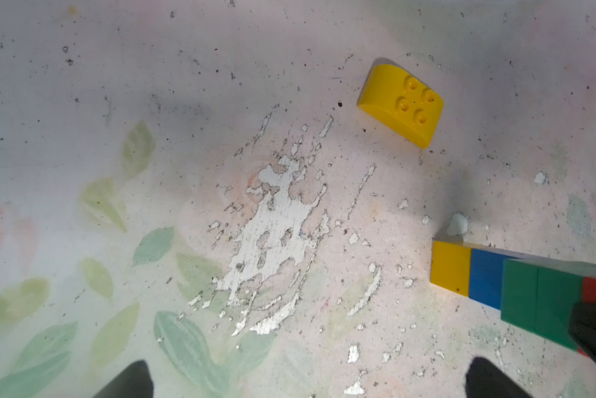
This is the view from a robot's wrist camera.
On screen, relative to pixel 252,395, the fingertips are higher.
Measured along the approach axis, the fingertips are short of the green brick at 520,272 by 70mm.
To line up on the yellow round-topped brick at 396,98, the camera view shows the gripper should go up.
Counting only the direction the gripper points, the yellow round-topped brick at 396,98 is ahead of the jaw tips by 159mm.
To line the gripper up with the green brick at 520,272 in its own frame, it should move 113mm to the right and 29mm down.
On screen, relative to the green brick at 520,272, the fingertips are lower.
